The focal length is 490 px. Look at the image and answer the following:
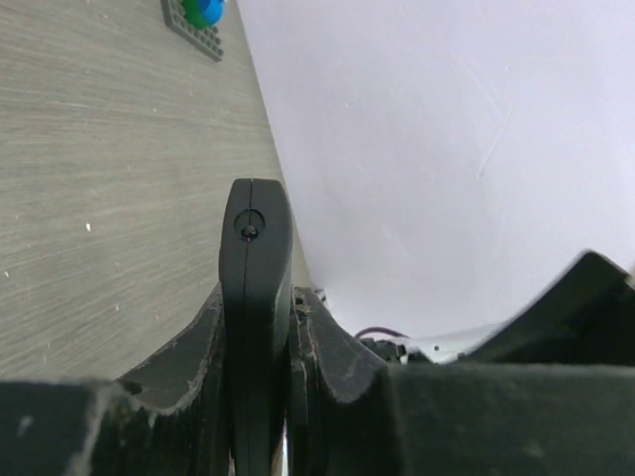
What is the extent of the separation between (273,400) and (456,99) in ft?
2.524

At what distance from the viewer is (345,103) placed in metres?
0.823

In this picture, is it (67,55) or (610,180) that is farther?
(610,180)

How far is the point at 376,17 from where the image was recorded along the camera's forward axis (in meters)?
0.794

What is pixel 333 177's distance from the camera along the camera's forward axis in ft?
2.777

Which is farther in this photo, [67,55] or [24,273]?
[67,55]

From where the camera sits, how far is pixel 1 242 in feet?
0.865

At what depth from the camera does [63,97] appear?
33.9 cm

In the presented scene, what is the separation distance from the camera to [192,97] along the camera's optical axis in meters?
0.550

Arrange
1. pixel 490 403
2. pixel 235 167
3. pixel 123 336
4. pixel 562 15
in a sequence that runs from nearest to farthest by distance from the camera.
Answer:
1. pixel 490 403
2. pixel 123 336
3. pixel 235 167
4. pixel 562 15

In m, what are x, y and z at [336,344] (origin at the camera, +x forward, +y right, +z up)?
(0.097, 0.004, -0.021)

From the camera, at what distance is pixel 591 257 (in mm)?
251

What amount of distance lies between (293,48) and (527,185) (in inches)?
17.29

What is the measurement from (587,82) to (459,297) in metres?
0.375

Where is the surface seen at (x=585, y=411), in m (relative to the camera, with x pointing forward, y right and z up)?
(0.035, 0.018, -0.012)

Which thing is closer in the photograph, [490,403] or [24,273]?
[490,403]

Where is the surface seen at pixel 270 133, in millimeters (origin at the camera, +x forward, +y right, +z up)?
(820, -80, 175)

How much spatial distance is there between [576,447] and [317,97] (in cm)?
83.7

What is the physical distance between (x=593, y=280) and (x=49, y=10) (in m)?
0.394

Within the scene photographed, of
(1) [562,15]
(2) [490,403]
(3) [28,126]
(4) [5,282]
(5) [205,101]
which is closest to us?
(2) [490,403]

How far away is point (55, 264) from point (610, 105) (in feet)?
2.544

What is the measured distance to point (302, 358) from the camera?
9.0 centimetres

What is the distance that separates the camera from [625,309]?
23.9 centimetres
